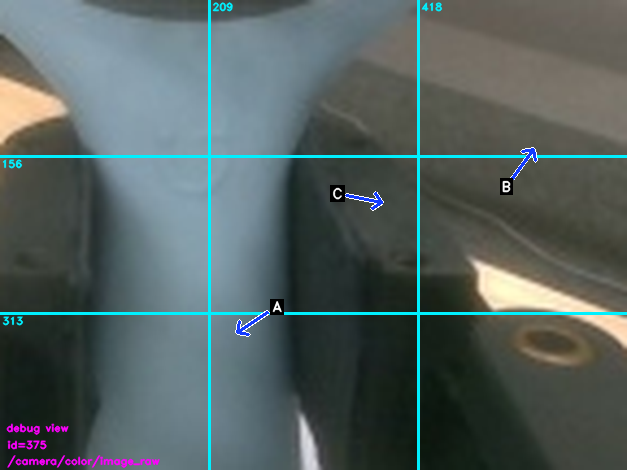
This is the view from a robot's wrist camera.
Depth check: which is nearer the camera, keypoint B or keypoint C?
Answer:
When keypoint B and keypoint C are compared by distance to the camera, the closer is keypoint C.
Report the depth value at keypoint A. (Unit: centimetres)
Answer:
Relative to the camera, keypoint A sits at a depth of 9.3 centimetres.
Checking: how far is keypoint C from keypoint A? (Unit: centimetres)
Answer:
The actual distance between keypoint C and keypoint A is close to 1.9 centimetres.
